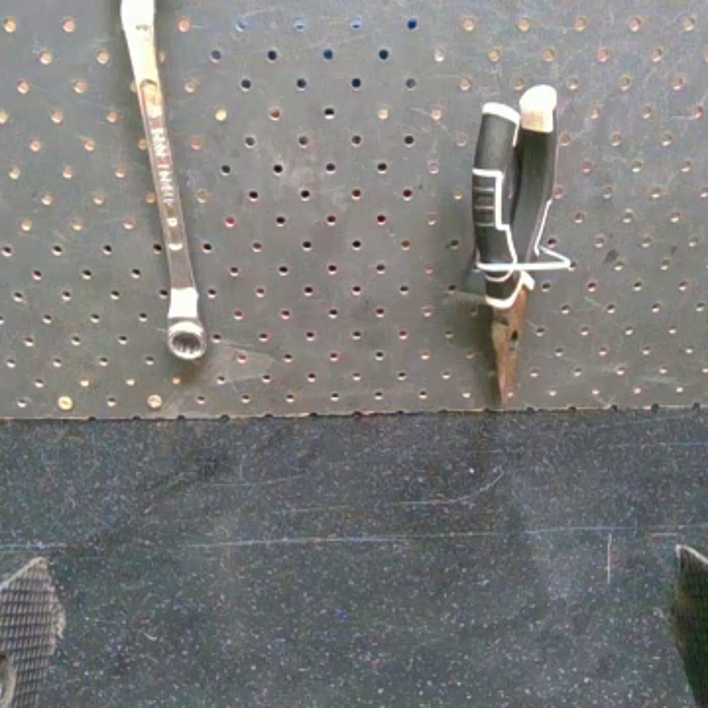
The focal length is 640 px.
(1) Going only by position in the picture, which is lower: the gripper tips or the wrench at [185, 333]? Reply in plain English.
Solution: In the picture, the gripper tips appear lower than the wrench at [185, 333].
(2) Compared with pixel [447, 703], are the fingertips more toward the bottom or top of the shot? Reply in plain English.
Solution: The fingertips are nearer the top of the shot than pixel [447, 703].
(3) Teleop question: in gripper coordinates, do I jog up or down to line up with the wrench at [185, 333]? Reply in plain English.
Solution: For pointing at the wrench at [185, 333], the required vertical shift in the end effector's frame is down.
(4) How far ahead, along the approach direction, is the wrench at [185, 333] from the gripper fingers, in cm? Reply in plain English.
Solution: Measured along the approach axis, the fingertips are short of the wrench at [185, 333] by 23.8 cm.
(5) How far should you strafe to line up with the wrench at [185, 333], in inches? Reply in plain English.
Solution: The lateral shift required before the jaws line up with the wrench at [185, 333] is 4.1 in to the left.
